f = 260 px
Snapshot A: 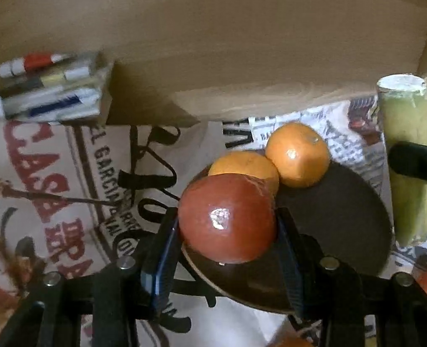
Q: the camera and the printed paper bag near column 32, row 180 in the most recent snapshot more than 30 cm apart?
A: No
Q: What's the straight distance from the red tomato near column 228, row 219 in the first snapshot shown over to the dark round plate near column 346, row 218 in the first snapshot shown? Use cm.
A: 17.8
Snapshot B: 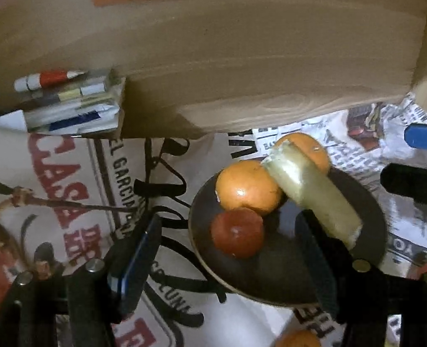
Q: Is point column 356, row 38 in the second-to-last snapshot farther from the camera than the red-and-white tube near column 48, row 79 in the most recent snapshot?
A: Yes
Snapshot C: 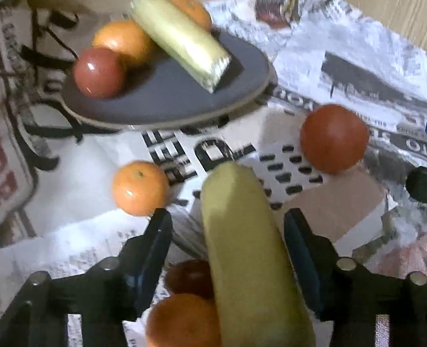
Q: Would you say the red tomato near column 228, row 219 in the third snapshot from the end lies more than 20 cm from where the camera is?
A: No
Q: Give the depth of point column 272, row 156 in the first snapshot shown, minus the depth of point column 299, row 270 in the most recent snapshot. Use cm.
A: 15.1
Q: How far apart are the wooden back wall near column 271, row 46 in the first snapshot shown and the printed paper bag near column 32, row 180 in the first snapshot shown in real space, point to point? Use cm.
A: 27.9
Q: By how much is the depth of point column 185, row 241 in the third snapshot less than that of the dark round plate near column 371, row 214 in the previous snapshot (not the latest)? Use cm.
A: 8.4
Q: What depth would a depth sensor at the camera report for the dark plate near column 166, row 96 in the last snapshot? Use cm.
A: 20.6
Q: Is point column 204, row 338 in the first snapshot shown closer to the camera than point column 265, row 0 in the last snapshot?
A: Yes
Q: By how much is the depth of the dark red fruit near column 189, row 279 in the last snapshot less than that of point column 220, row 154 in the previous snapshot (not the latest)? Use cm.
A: 21.3
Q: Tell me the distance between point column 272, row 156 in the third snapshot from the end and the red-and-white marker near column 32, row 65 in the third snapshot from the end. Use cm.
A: 25.8
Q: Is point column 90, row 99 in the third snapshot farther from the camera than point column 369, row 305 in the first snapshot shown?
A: Yes
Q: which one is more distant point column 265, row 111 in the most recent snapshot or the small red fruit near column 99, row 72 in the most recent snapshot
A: point column 265, row 111 in the most recent snapshot
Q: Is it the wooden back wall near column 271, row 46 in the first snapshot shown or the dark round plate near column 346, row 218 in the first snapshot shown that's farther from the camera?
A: wooden back wall
